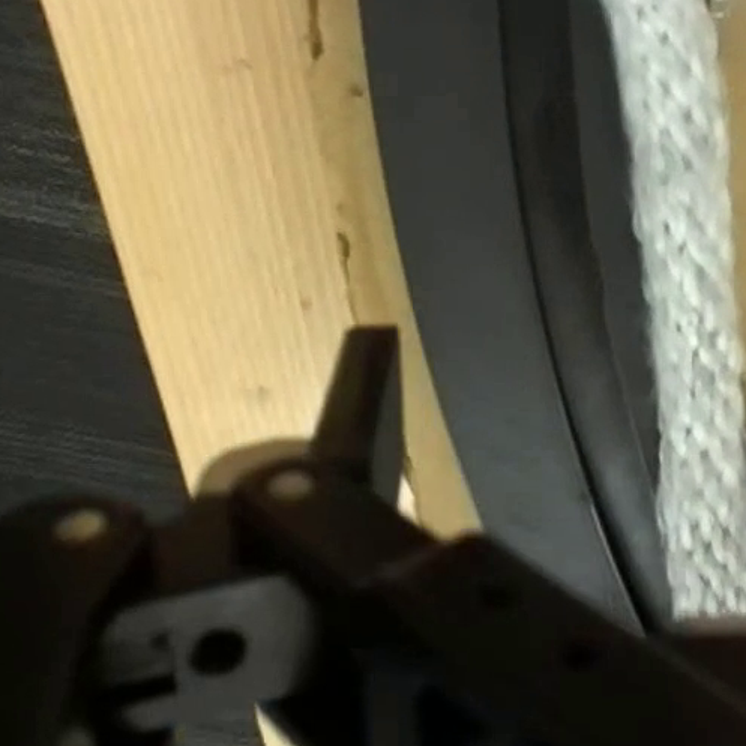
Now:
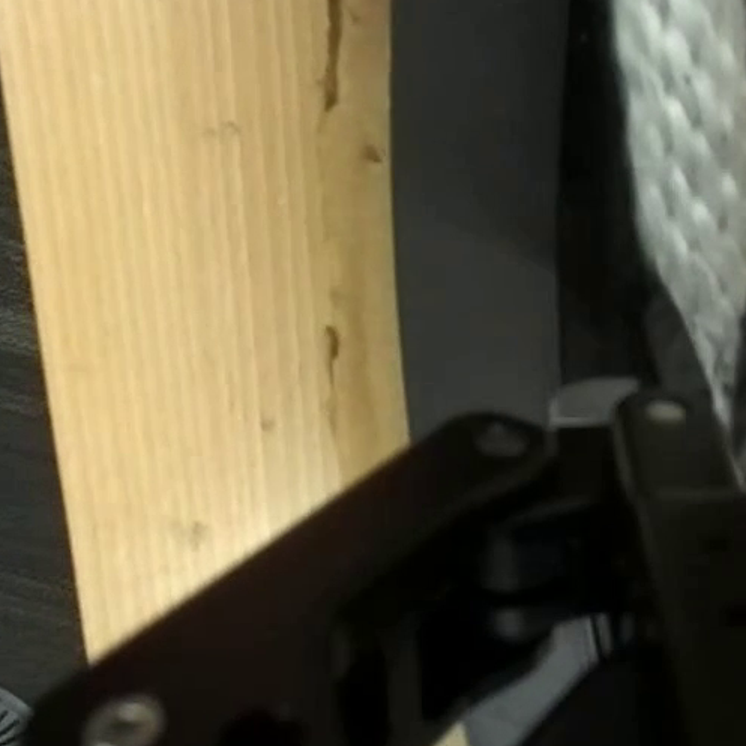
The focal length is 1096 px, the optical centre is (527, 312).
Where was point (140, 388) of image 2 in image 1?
[202, 283]
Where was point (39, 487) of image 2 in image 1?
[149, 364]
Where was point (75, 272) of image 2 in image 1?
[137, 195]
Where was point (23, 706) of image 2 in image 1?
hidden
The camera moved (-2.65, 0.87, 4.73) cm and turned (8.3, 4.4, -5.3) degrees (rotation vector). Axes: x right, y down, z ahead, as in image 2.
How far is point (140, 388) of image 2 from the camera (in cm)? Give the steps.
Same point in image 1: (202, 283)
Lens distortion: small
Corrected for the turn = (202, 283) rotated by (-8.3, -4.4, 5.3) degrees = (103, 409)
Shift in x = 103 - 140 = -37 px
Pixels from centre = 103 - 527 = -424 px
Depth = (focal length * move right - pixels from centre * move ahead) / shift = (1096 * (-2.65) - (-424) * 4.73) / (-37) = (-2904.4 - (-2005.52)) / (-37) = -898.88 / (-37) = 24.3 cm
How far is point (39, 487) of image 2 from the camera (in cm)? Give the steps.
Same point in image 1: (149, 364)
Lens distortion: small
Corrected for the turn = (149, 364) rotated by (-8.3, -4.4, 5.3) degrees = (34, 488)
Shift in x = 34 - 39 = -5 px, too small to triangulate
Depth ≈ 121.4 cm
